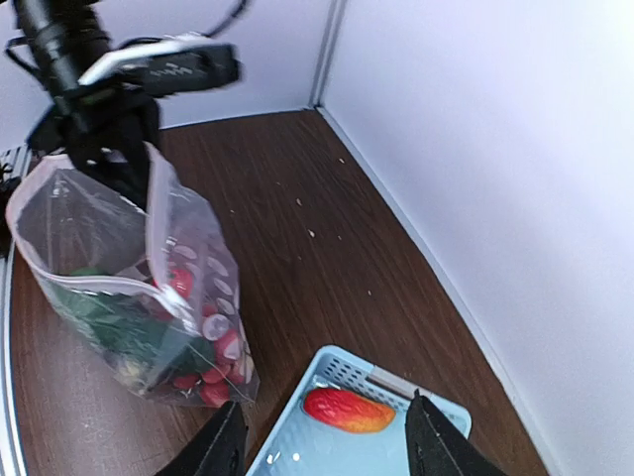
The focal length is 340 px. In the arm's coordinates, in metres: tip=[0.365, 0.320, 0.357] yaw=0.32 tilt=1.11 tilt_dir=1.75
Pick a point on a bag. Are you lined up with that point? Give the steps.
Bag: at (144, 283)
Spot straight below the gripper: (262, 448)
Gap right in the picture ≈ -0.085 m
Gap up in the picture ≈ 0.068 m
Picture right, in the arm's axes = (cos(yaw), sin(yaw)) = (cos(0.32), sin(0.32)) = (0.949, 0.315)
Picture up, in the arm's axes = (-sin(yaw), cos(yaw)) = (-0.315, 0.949)
Move = gap right × picture right + gap up × picture up = -0.085 × (0.949, 0.315) + 0.068 × (-0.315, 0.949) = (-0.102, 0.038) m
New position = tip + move = (0.365, 0.320) + (-0.102, 0.038) = (0.263, 0.358) m
Length of the move = √((-0.102)² + 0.038²) = 0.109 m
Lined up (within 0.02 m)? 0.109 ≥ 0.02, so no
